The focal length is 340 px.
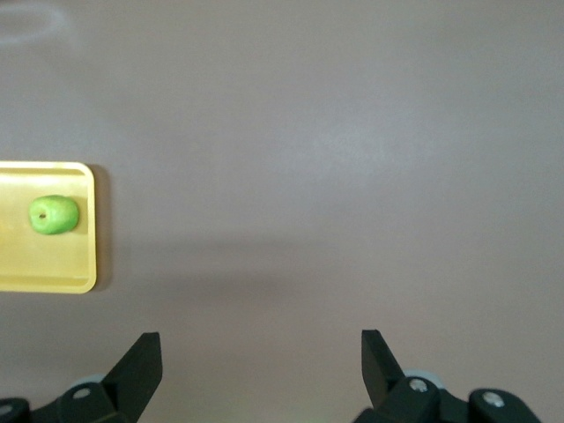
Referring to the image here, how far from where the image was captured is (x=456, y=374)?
68.9cm

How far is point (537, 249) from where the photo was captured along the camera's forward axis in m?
0.66

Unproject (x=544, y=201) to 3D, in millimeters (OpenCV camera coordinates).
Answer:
(500, -22, 649)

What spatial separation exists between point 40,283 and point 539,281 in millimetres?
1005

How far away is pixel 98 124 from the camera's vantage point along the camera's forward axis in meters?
0.68

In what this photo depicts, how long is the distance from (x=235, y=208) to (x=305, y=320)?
26.8 centimetres

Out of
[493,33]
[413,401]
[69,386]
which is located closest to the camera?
[413,401]

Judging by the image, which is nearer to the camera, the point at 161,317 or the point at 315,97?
the point at 315,97

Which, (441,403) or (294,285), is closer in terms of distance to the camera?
(441,403)

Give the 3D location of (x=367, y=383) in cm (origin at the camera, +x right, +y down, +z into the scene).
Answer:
(3.5, 7.1, 14.0)

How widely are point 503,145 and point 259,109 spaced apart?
0.47m

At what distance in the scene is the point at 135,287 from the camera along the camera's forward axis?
2.329 feet

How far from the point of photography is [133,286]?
2.329ft

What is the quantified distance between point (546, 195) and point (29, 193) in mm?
1032

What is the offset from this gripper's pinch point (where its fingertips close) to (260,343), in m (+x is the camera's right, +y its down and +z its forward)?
(-0.038, 0.210, 0.541)

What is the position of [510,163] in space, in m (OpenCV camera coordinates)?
(0.433, -0.095, 0.646)

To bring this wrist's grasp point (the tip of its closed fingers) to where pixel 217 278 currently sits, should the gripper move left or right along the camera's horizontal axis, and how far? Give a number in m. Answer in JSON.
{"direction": "left", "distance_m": 0.126}

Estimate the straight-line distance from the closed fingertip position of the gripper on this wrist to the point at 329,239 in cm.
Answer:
52.5

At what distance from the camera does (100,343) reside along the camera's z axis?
2.379 ft

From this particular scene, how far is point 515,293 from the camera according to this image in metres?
0.67

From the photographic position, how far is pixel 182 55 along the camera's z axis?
0.66 m

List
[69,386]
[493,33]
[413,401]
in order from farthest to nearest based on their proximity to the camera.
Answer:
[69,386], [493,33], [413,401]

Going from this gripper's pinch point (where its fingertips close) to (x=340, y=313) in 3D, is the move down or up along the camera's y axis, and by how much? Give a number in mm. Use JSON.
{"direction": "down", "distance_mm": 144}

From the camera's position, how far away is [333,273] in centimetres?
68.5

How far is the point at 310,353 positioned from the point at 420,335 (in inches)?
8.92

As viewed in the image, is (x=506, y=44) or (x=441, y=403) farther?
(x=506, y=44)

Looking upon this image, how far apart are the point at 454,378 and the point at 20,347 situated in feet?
3.03
